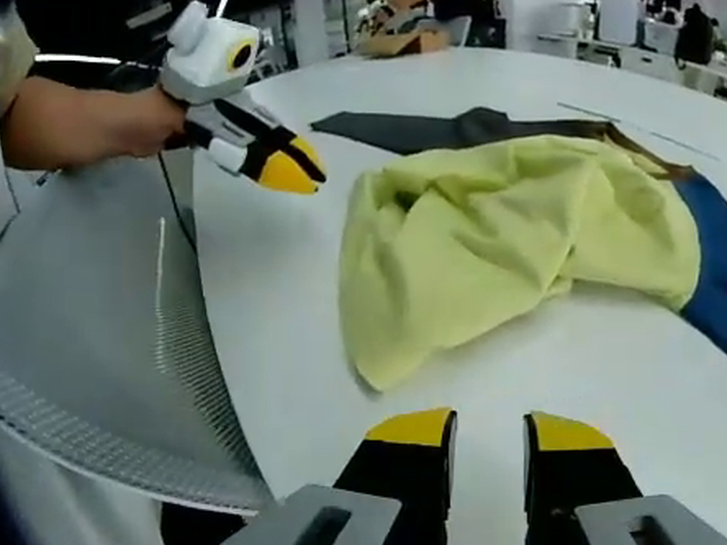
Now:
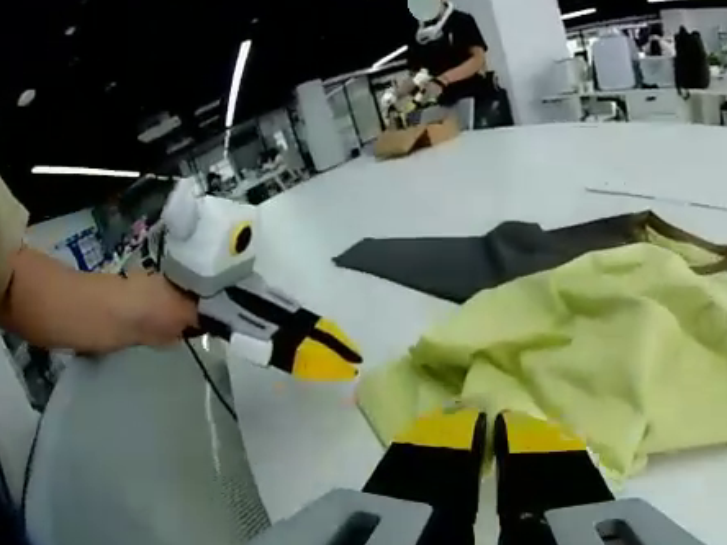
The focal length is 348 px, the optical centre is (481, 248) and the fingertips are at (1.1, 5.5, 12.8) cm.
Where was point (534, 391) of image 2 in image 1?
[475, 218]
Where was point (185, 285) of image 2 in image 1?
[178, 94]
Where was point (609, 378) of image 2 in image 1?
[544, 210]
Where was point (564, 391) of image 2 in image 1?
[501, 211]
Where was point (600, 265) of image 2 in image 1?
[554, 144]
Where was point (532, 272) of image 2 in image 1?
[493, 142]
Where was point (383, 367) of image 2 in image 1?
[344, 191]
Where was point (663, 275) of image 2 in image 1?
[608, 159]
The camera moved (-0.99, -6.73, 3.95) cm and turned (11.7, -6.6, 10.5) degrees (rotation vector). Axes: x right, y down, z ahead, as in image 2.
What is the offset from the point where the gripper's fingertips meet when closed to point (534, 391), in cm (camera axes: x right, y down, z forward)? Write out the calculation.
Same point in image 1: (475, 218)
Lens distortion: too large to triangulate
Estimated depth ≈ 19.6 cm
Right of the camera ≈ 3.2 cm
Down from the camera ≈ 8.6 cm
Offset = (right, down, depth) - fingertips = (3.2, 8.6, 19.6) - (1.1, 5.5, 12.8) = (2.1, 3.1, 6.8) cm
Between the fingers? no
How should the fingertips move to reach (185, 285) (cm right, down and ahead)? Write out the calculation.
Same point in image 1: (178, 94)
Lens distortion: too large to triangulate
Estimated depth ≈ 18.5 cm
Right of the camera ≈ -21.7 cm
Down from the camera ≈ 2.7 cm
Offset = (right, down, depth) - fingertips = (-21.7, 2.7, 18.5) - (1.1, 5.5, 12.8) = (-22.8, -2.8, 5.7) cm
Between the fingers? no
